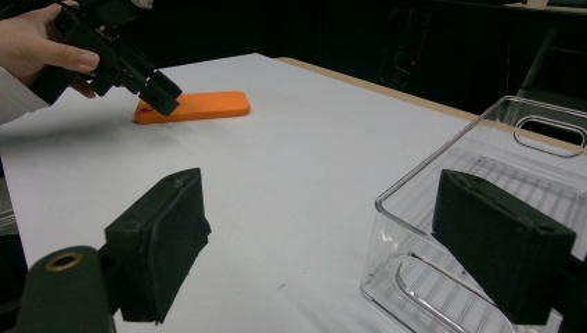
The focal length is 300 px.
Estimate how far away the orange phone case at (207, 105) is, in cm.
39.7
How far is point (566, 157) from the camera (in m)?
0.303
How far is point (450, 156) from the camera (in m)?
0.229
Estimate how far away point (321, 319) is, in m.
0.179
